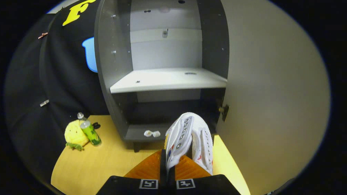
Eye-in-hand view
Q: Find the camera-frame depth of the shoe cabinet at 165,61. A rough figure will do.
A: roughly 502 millimeters
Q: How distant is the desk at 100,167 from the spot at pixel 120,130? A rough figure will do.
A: roughly 233 millimeters
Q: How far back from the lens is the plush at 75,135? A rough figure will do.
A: roughly 339 millimeters
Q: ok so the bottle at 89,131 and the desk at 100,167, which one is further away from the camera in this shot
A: the bottle
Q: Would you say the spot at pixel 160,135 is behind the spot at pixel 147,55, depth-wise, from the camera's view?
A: no
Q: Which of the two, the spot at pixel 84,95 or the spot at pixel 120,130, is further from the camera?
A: the spot at pixel 84,95
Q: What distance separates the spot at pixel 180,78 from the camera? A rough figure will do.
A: roughly 325 millimeters
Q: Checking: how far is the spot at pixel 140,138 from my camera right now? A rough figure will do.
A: roughly 324 millimeters
